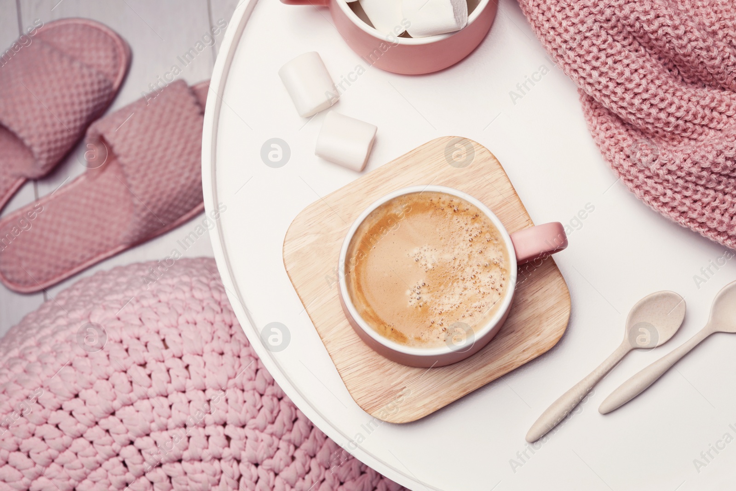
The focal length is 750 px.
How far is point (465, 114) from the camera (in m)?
0.44
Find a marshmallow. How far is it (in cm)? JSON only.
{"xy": [308, 84], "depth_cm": 42.7}
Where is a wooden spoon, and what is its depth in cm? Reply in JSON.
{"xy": [636, 336], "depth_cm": 42.0}
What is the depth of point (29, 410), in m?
0.46
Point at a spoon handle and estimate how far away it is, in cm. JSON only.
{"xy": [650, 373], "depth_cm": 41.3}
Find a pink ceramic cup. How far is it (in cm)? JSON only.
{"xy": [457, 331], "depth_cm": 38.2}
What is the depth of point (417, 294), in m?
0.39
